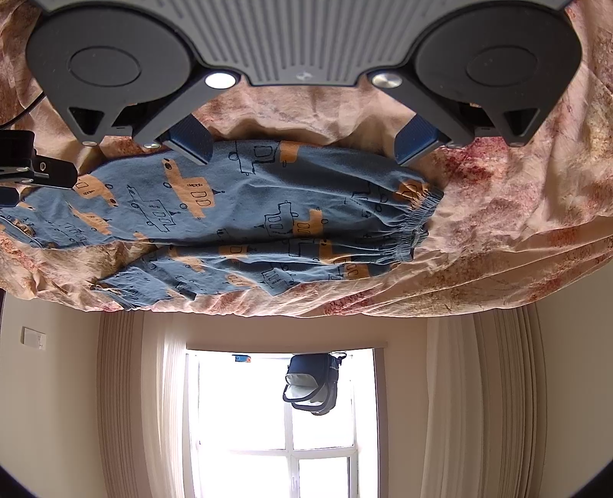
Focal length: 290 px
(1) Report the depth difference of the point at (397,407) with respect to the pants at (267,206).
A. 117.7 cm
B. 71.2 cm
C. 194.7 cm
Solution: A
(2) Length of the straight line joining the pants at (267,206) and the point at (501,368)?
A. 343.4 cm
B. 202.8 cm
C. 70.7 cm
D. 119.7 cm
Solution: B
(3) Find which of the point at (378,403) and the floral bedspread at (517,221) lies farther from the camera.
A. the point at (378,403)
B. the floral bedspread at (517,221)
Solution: A
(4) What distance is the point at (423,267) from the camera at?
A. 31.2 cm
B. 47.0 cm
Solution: B
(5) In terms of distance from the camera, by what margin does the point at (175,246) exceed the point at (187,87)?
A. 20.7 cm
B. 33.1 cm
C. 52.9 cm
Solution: B
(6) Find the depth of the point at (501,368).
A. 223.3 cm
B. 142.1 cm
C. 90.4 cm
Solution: B
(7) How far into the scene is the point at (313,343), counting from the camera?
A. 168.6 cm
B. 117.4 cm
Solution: A
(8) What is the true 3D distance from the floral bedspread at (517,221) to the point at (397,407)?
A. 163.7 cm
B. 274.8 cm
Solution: A
